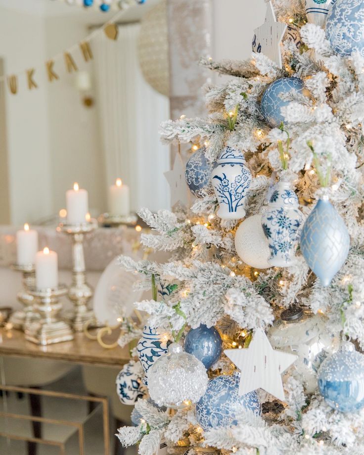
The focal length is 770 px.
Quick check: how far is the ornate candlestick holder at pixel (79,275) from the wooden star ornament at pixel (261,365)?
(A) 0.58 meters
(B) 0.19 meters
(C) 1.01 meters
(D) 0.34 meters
C
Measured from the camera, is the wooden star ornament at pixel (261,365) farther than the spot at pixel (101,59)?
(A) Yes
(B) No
B
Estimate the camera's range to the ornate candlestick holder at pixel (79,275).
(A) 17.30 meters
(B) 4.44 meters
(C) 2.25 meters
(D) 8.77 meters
C
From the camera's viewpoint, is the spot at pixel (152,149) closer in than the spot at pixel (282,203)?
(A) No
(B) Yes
A
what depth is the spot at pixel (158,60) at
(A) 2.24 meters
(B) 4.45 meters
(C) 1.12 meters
A
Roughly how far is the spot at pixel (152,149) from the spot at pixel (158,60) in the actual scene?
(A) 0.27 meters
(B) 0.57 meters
A
